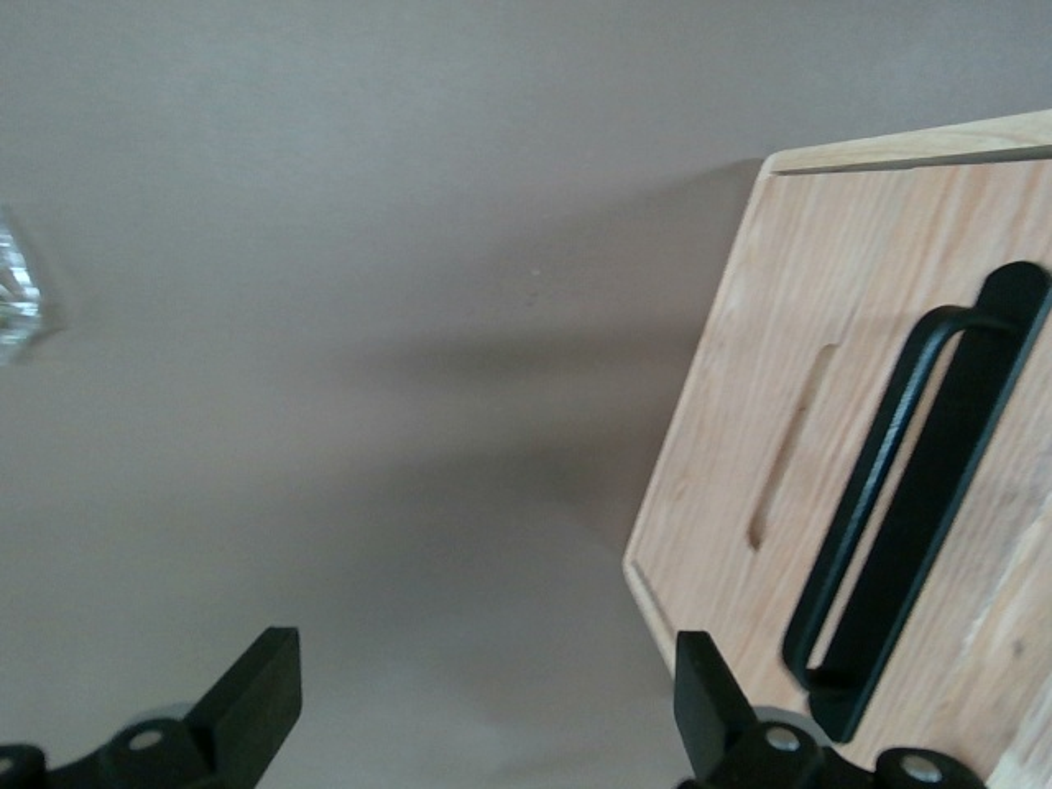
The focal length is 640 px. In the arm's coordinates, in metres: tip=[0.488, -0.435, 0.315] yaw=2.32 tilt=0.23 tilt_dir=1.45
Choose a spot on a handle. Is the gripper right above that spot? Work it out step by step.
Handle: at (1003, 324)
Spot straight below the gripper: (444, 332)
Error right in the image ≈ 0.190 m
Error up in the image ≈ 0.054 m
Image right, in the arm's axes = (cos(yaw), sin(yaw)) = (cos(2.32), sin(2.32)) = (-0.681, 0.732)
Image up, in the arm's axes = (-sin(yaw), cos(yaw)) = (-0.732, -0.681)
Move = error right × image right + error up × image up = 0.190 × (-0.681, 0.732) + 0.054 × (-0.732, -0.681) = (-0.169, 0.102) m
Target = tip + move = (0.488, -0.435) + (-0.169, 0.102) = (0.319, -0.333) m
Distance to move = √((-0.169)² + 0.102²) = 0.197 m
Lined up (within 0.02 m)? 0.197 ≥ 0.02, so no
